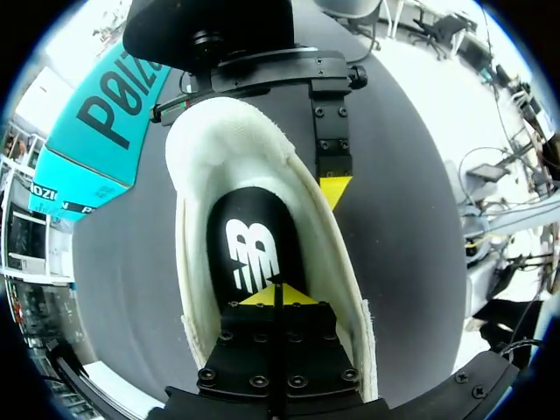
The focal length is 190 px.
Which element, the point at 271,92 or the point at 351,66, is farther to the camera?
the point at 271,92

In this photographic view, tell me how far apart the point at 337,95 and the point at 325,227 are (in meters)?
0.075

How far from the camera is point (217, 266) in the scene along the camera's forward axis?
0.356 feet

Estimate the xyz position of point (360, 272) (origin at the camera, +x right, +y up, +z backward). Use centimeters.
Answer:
(6.7, -4.9, -14.0)

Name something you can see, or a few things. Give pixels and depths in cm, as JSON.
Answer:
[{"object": "black insole", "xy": [249, 246], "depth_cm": 11.3}]

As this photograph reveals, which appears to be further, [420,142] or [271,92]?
[271,92]

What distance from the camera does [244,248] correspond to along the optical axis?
0.112 m

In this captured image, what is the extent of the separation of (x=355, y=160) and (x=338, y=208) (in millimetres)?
52

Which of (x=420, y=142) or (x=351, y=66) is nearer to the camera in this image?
(x=351, y=66)

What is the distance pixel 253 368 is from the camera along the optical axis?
0.157 ft

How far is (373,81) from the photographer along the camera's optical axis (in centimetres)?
18.0

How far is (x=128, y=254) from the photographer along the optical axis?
178 millimetres

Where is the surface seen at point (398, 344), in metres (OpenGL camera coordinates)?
(0.114, -0.125, -0.118)

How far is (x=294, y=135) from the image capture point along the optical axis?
0.570 feet

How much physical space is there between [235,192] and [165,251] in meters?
0.124

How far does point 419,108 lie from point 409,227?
0.171m

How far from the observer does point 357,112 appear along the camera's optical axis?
17.2 centimetres

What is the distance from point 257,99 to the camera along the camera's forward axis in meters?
0.193
